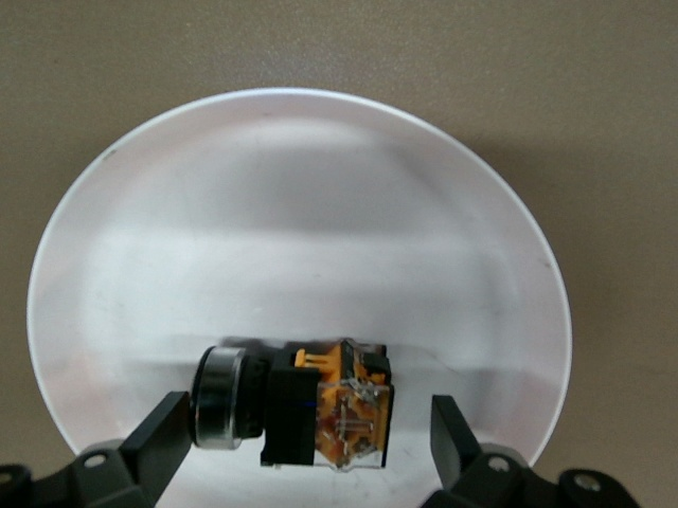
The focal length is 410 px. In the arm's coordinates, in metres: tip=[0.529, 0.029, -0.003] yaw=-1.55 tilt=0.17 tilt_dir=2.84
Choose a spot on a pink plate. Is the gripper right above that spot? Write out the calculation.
Pink plate: pixel (298, 202)
Going straight down, the gripper lands at: (314, 404)
Error right in the image ~ -0.003 m
Error up in the image ~ 0.081 m
Image right, in the arm's axes = (cos(yaw), sin(yaw)) = (cos(-1.55), sin(-1.55)) = (0.021, -1.000)
Image up, in the arm's axes = (-sin(yaw), cos(yaw)) = (1.000, 0.021)
Move = error right * image right + error up * image up = -0.003 * (0.021, -1.000) + 0.081 * (1.000, 0.021) = (0.081, 0.005) m
New position = tip + move = (0.529, 0.029) + (0.081, 0.005) = (0.610, 0.034) m
Distance to move = sqrt(0.081**2 + 0.005**2) = 0.081 m
Lined up (within 0.02 m)? 0.081 >= 0.02, so no
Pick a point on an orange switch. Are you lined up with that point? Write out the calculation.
Orange switch: pixel (298, 402)
Going straight down, the gripper lands at: (314, 404)
Error right in the image ~ -0.003 m
Error up in the image ~ 0.019 m
Image right, in the arm's axes = (cos(yaw), sin(yaw)) = (cos(-1.55), sin(-1.55)) = (0.021, -1.000)
Image up, in the arm's axes = (-sin(yaw), cos(yaw)) = (1.000, 0.021)
Move = error right * image right + error up * image up = -0.003 * (0.021, -1.000) + 0.019 * (1.000, 0.021) = (0.019, 0.003) m
New position = tip + move = (0.529, 0.029) + (0.019, 0.003) = (0.548, 0.032) m
Distance to move = sqrt(0.019**2 + 0.003**2) = 0.019 m
Lined up (within 0.02 m)? 0.019 < 0.02, so yes
